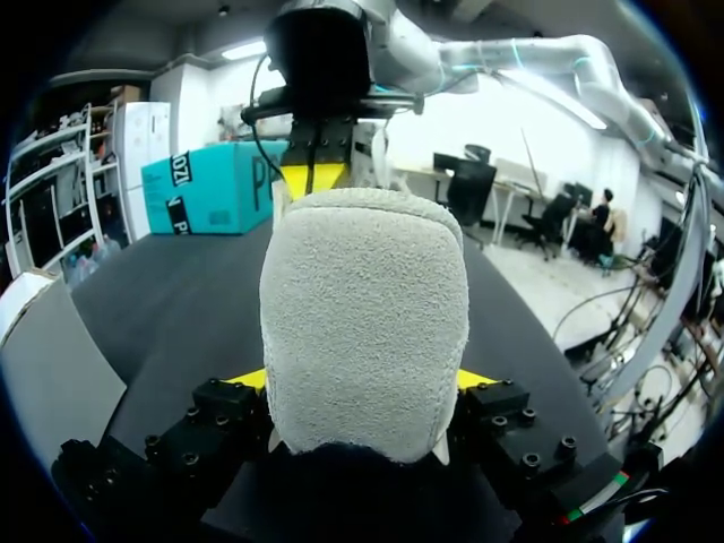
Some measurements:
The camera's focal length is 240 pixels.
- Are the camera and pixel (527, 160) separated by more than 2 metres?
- Yes
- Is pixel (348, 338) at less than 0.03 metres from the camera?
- No
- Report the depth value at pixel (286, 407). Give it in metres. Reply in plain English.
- 0.063 metres from the camera.
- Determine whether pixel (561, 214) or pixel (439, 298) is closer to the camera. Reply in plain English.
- Looks like pixel (439, 298).
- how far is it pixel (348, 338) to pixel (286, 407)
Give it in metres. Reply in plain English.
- About 0.031 metres, straight-line.
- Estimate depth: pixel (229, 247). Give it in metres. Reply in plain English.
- The depth is 0.321 metres.
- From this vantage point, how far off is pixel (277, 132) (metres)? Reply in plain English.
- Pixel (277, 132) sits about 2.361 metres away.
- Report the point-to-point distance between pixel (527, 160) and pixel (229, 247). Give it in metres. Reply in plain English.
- Best guess: 3.967 metres.
